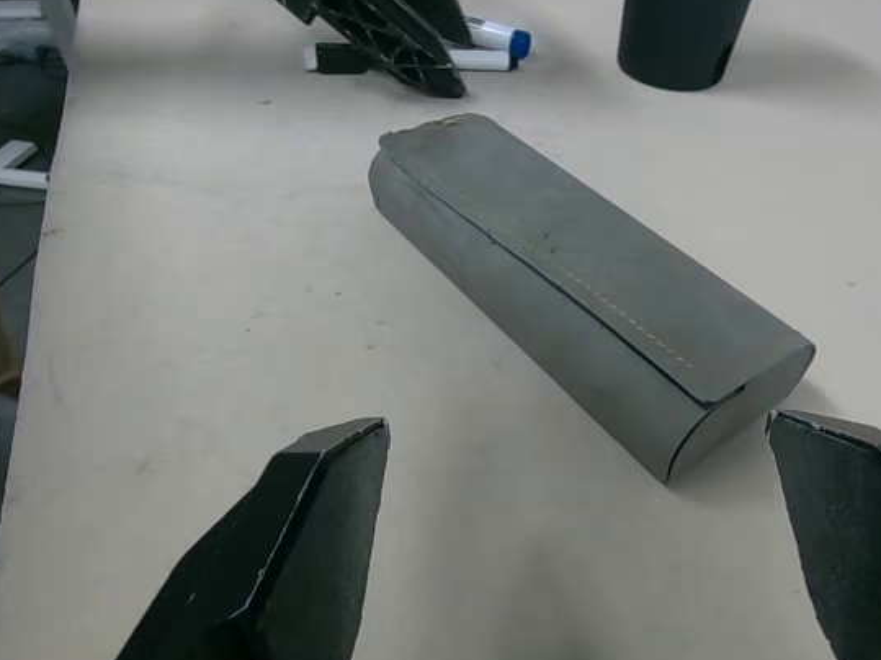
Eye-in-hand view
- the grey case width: 2.0 inches
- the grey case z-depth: 6.5 inches
